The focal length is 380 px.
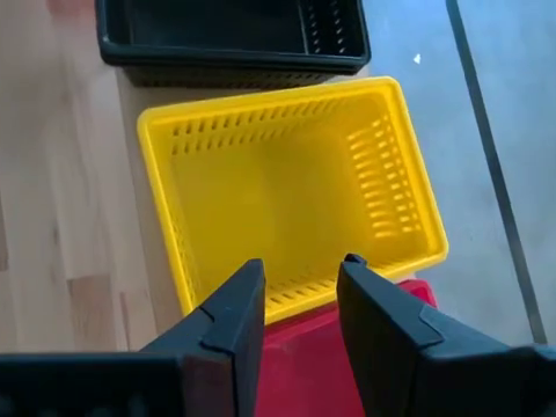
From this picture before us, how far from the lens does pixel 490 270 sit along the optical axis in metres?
1.609

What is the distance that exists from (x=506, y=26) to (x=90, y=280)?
224.6 centimetres

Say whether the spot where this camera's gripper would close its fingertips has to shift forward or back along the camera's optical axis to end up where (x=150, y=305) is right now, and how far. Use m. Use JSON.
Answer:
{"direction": "forward", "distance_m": 0.256}

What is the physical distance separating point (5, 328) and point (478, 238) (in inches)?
66.79

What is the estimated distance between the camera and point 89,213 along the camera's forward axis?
0.359m

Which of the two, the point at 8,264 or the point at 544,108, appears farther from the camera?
the point at 544,108

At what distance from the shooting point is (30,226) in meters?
0.339

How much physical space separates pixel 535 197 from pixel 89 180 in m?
1.975

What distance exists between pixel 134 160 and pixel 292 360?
254 mm

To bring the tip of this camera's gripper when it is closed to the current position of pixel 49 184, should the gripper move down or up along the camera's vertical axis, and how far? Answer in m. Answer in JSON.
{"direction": "up", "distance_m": 0.042}

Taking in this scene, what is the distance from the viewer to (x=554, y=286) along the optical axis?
1.719 meters

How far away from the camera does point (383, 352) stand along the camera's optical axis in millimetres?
74

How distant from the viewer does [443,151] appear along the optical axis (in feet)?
5.322

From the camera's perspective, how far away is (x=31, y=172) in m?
0.347

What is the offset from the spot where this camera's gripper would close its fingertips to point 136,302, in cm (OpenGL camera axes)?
(-14.6, -7.3, -25.1)

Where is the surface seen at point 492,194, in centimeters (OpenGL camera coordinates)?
(95.1, 6.4, -168.2)

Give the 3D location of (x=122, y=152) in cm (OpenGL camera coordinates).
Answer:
(-16.0, 5.8, -37.8)

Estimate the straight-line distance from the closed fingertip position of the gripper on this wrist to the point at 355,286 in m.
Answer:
0.024

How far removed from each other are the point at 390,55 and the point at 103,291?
1590 mm

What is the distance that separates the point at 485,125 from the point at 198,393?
198.7cm

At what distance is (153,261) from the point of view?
37.2 centimetres

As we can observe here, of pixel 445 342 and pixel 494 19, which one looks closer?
pixel 445 342

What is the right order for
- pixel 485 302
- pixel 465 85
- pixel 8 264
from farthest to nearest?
pixel 465 85
pixel 485 302
pixel 8 264

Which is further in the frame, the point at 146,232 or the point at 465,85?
the point at 465,85

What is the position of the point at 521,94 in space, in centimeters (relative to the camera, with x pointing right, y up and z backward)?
(118.6, 55.6, -184.9)

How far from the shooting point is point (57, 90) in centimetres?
36.6

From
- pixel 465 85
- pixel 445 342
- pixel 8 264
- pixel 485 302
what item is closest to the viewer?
pixel 445 342
